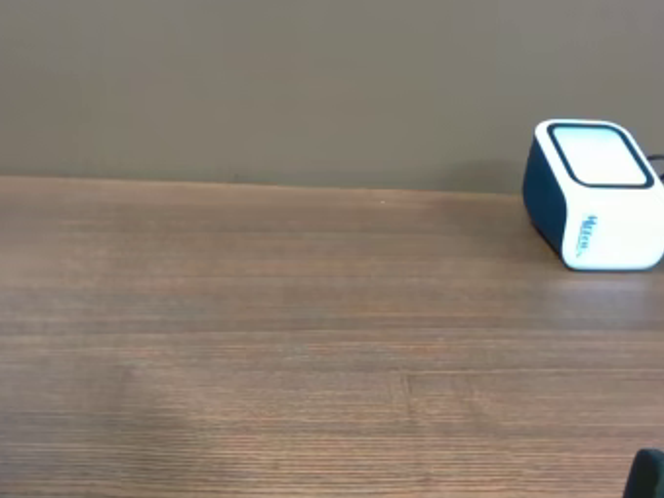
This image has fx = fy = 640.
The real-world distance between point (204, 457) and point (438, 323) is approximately 19.0 cm.
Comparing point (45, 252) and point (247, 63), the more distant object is point (247, 63).
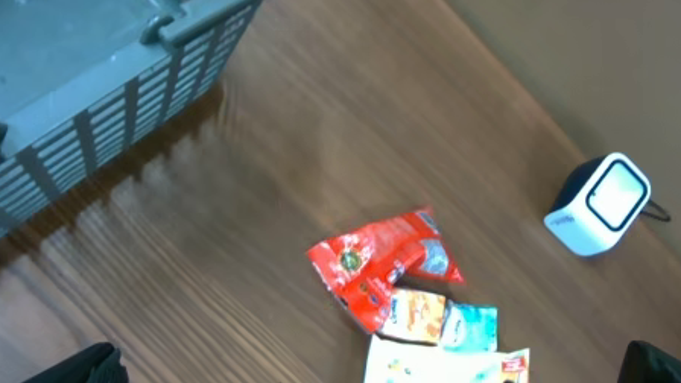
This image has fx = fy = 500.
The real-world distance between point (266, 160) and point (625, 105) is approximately 49.0 cm.
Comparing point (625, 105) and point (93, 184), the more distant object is point (625, 105).
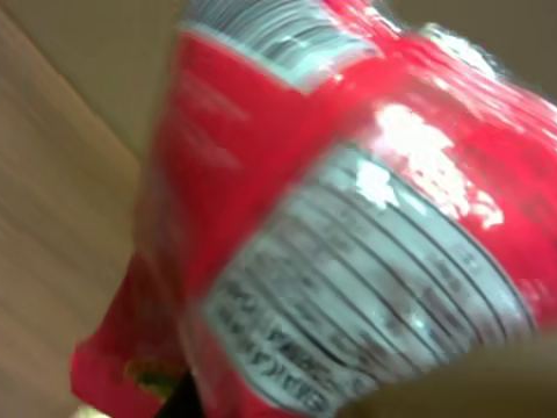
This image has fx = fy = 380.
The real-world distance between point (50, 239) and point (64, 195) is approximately 7.2 cm.
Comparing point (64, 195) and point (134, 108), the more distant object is point (134, 108).
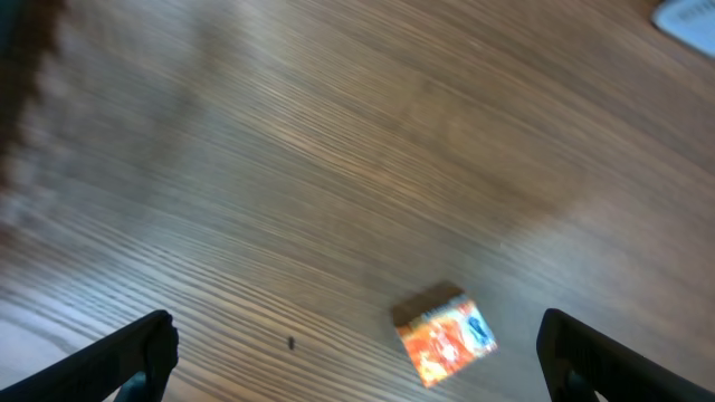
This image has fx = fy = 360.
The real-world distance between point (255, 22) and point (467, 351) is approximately 31.6 cm.
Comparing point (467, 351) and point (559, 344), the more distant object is point (467, 351).
